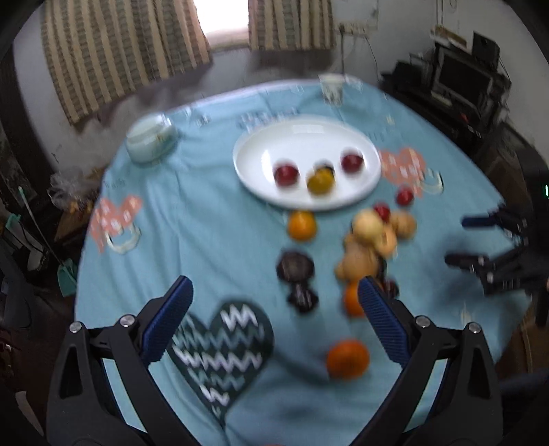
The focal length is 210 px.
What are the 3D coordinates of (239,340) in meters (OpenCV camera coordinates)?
(-0.039, 0.135, 0.202)

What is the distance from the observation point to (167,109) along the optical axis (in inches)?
37.91

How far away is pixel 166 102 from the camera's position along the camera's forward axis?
3.034 ft

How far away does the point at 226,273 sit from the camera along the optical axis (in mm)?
256

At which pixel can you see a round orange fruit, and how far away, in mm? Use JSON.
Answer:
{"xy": [347, 359], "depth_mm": 160}

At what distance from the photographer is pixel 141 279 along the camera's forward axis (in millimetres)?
247

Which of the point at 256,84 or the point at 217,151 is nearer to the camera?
the point at 217,151

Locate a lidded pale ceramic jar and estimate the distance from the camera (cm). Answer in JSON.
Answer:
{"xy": [151, 142], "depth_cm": 38.8}

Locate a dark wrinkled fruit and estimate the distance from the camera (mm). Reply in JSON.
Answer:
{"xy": [295, 267], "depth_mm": 239}

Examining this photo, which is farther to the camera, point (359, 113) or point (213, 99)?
point (213, 99)

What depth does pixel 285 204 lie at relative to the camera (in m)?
0.279

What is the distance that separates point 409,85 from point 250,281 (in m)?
1.364

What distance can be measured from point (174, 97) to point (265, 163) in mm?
947

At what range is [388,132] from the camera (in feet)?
1.399

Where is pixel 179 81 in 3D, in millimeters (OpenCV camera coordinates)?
(-501, -723, 865)

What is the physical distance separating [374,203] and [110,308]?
43.7 centimetres

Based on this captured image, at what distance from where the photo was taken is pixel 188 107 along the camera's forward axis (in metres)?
0.599

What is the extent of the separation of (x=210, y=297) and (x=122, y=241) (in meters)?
0.197

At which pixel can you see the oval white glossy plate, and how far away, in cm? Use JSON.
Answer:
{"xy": [254, 161], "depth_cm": 37.1}

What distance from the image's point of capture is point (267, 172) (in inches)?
14.12

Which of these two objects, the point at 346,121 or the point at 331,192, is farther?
the point at 346,121

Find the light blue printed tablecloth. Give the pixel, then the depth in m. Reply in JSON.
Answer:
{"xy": [213, 240], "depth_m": 0.288}
